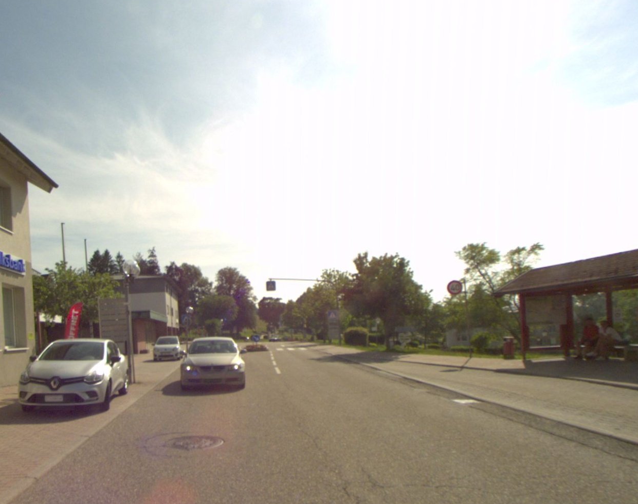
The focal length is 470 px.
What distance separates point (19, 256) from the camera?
13.2 meters

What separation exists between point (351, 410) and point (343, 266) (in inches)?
2744

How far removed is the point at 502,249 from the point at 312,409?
70.5m

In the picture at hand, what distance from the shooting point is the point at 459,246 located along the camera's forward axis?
75.4 metres

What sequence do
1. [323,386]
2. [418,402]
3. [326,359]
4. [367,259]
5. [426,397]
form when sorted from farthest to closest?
1. [367,259]
2. [326,359]
3. [323,386]
4. [426,397]
5. [418,402]

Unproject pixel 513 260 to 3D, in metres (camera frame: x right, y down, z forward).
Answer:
(25.92, 1.91, 73.72)

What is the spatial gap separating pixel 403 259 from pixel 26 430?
2426cm

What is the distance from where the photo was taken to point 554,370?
47.6 ft

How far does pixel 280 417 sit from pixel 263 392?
134 inches

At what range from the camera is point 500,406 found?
31.4 feet

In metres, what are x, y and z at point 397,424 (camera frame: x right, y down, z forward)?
(1.26, 2.86, 7.83)

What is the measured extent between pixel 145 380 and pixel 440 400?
10.0m

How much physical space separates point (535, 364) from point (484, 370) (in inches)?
57.9

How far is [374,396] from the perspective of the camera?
11.0 metres

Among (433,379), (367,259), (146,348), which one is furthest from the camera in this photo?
(146,348)

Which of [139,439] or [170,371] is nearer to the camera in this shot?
[139,439]

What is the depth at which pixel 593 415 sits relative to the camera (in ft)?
28.1

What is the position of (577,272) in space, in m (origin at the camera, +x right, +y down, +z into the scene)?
(7.42, 0.82, 16.13)

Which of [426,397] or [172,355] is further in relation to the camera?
[172,355]

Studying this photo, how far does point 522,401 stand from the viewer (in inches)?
402

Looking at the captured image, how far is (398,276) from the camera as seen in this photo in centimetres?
2918

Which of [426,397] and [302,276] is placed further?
[302,276]

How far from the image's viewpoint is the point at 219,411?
871 cm
